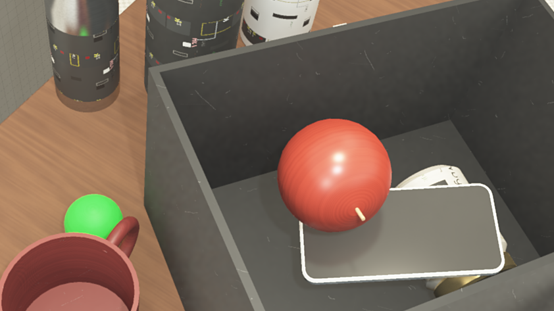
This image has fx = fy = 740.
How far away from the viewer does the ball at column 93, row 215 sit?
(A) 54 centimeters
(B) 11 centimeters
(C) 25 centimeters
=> (A)
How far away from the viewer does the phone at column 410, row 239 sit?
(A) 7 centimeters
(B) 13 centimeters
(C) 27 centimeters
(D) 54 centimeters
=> (D)
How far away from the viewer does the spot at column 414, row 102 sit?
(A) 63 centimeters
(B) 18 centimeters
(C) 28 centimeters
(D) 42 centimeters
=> (A)
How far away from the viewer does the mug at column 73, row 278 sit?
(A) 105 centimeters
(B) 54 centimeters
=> (B)
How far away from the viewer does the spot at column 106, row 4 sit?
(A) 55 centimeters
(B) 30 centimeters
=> (A)
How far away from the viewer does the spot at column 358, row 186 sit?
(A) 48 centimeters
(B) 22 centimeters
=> (A)
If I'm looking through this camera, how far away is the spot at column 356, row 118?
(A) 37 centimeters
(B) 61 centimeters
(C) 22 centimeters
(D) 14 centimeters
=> (B)
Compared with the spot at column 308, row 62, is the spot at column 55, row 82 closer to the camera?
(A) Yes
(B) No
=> (B)
